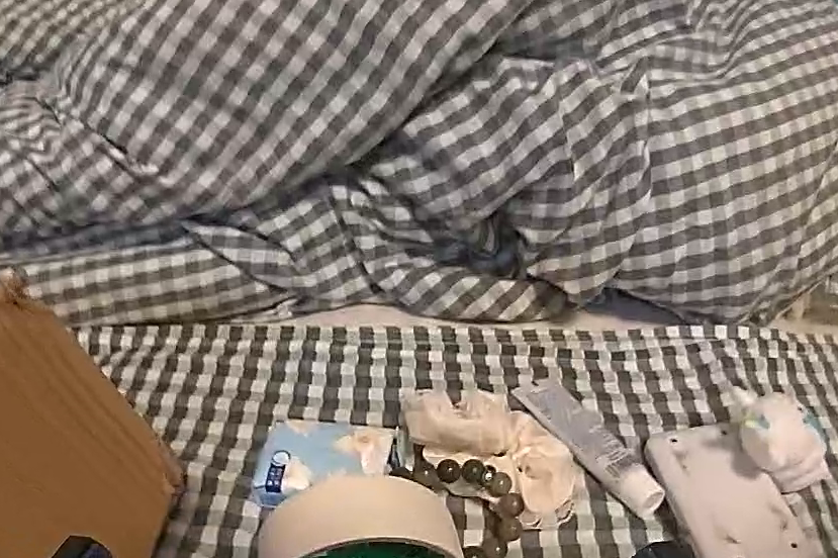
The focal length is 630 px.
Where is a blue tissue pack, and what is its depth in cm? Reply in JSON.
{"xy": [318, 459], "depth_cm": 31.5}
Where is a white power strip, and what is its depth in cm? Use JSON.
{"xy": [733, 520], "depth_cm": 26.1}
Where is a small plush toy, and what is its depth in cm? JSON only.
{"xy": [783, 449], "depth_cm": 26.2}
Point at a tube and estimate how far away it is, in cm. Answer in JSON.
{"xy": [586, 449], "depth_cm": 32.4}
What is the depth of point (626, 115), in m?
0.338
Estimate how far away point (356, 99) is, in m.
0.370
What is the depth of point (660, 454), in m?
0.306
